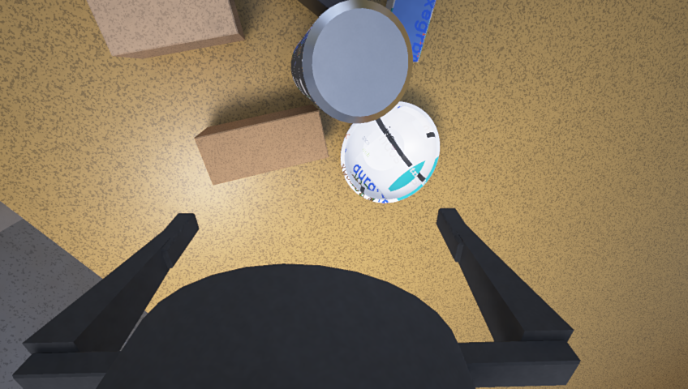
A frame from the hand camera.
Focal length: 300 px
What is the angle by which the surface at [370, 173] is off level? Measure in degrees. 29 deg
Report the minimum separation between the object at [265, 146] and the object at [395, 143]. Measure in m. 0.014 metres
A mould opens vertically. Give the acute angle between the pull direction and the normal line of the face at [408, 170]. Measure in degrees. 34 deg
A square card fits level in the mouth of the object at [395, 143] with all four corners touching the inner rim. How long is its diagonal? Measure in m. 0.088 metres
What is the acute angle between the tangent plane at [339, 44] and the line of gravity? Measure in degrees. 90 deg
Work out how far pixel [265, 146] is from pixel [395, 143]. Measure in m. 0.129 metres
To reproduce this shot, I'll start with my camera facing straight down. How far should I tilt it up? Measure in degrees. 25 deg
